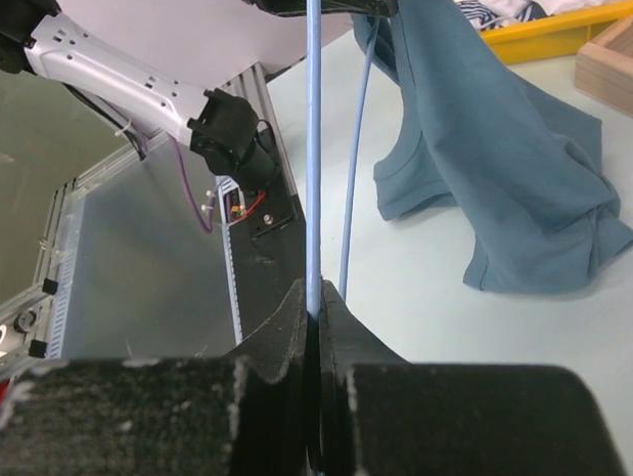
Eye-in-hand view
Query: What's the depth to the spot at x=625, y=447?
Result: The z-distance from the camera to the spot at x=625, y=447 is 29.0 cm.
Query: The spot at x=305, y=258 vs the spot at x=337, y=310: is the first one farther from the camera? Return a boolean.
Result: True
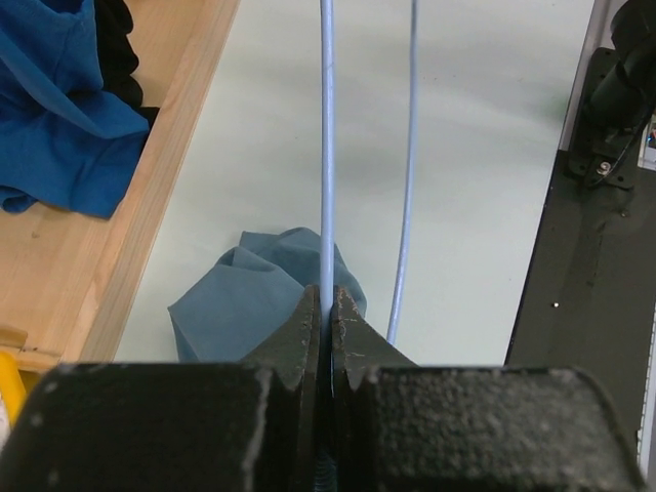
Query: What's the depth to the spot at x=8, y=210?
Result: The z-distance from the camera to the spot at x=8, y=210 is 45.0 cm.
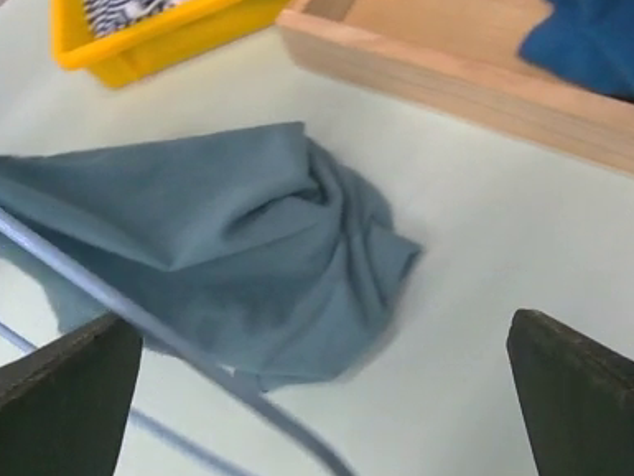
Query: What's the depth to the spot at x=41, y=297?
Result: The z-distance from the camera to the spot at x=41, y=297 is 51.4 cm.
